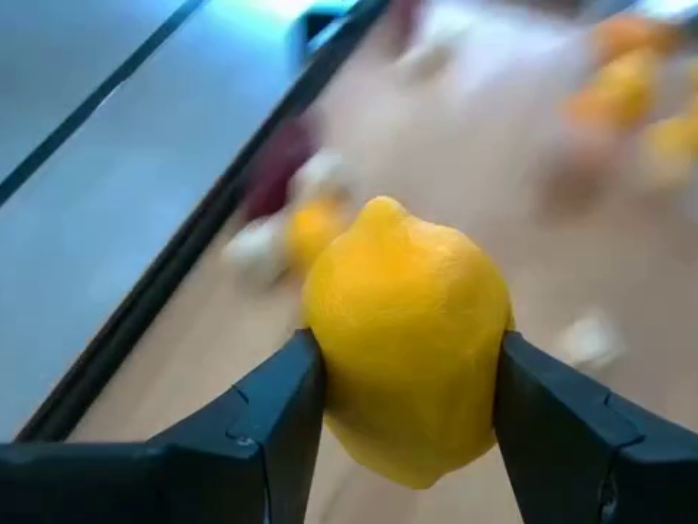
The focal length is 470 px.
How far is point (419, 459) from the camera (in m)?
0.098
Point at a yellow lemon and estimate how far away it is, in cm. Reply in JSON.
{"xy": [406, 342], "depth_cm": 8.8}
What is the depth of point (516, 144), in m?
0.446
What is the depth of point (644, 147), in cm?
39.6
